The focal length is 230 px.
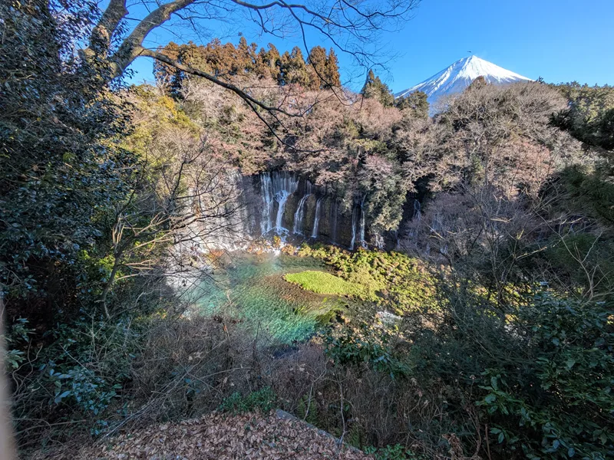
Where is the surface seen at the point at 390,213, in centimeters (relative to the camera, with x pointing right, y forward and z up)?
(456, 1255, 90)

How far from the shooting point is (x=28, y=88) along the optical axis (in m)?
2.13

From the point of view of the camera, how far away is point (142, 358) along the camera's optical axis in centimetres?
333

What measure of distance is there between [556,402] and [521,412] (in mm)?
482

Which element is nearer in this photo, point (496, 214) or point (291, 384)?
point (291, 384)

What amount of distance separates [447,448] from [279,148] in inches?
610

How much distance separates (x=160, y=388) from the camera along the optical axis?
3092 millimetres

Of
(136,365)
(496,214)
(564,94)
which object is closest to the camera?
(136,365)

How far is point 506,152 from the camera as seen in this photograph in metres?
9.81

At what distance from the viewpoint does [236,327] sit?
578 cm

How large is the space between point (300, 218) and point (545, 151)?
41.1 feet

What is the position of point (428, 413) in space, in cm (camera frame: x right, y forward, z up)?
(139, 261, -210)

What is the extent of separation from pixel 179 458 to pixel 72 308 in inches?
106

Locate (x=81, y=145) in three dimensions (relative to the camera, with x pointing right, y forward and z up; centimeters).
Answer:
(-263, 267, 99)

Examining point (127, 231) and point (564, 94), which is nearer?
point (127, 231)

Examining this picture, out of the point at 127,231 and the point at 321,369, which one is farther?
the point at 127,231

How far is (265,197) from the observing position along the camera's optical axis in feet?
53.4

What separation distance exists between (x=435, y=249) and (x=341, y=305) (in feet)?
14.6

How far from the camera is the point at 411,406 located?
284cm

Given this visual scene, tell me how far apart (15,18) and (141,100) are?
8798mm

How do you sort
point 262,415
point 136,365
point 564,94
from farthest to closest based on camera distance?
1. point 564,94
2. point 136,365
3. point 262,415

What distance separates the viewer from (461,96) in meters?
11.4

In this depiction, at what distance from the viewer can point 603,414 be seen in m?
1.71
